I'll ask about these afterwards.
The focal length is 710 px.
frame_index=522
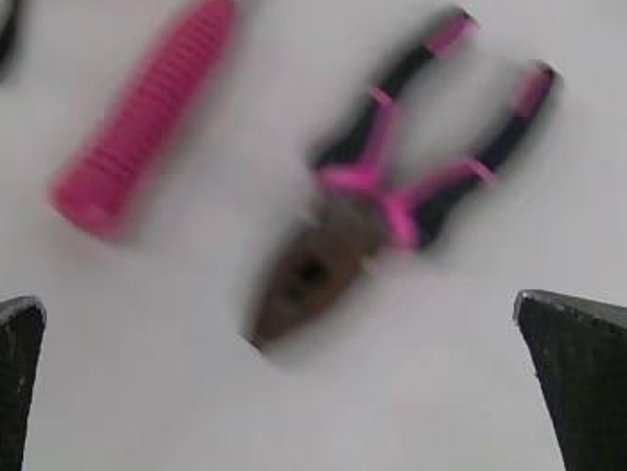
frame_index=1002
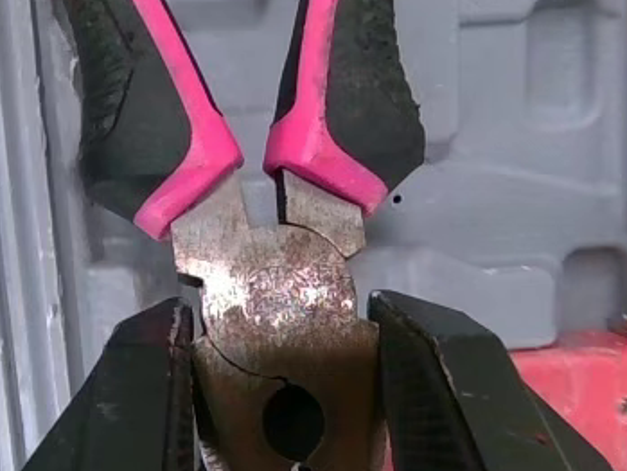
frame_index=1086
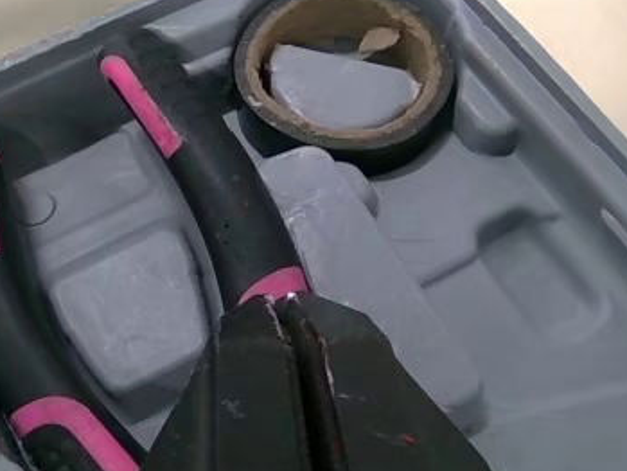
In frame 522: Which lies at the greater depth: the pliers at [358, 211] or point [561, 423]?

the pliers at [358, 211]

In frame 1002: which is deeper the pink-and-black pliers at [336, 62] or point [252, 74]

point [252, 74]

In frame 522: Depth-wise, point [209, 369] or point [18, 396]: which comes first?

point [18, 396]

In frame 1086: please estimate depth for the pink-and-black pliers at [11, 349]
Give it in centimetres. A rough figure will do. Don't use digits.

eleven centimetres

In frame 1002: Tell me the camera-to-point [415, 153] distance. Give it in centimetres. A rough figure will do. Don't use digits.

ten centimetres

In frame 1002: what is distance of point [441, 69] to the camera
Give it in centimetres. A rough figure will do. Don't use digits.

thirteen centimetres

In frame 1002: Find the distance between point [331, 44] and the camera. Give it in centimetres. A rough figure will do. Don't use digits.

ten centimetres

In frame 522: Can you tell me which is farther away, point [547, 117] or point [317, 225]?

point [547, 117]

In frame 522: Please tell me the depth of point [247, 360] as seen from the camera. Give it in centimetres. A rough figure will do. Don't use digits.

twenty centimetres

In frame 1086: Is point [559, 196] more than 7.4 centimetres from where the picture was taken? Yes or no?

yes

